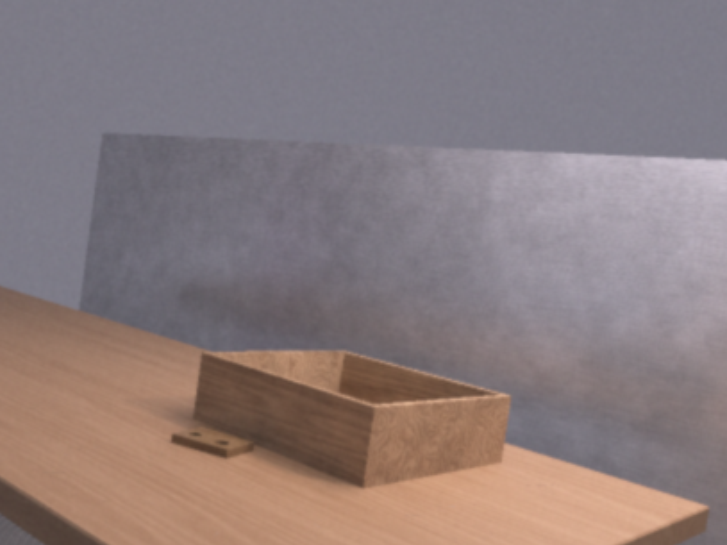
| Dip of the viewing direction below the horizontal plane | 2 deg |
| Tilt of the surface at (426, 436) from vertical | 0 deg |
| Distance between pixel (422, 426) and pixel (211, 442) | 0.221 m |
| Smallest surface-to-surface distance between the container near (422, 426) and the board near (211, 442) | 0.020 m |
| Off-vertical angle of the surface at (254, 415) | 0 deg |
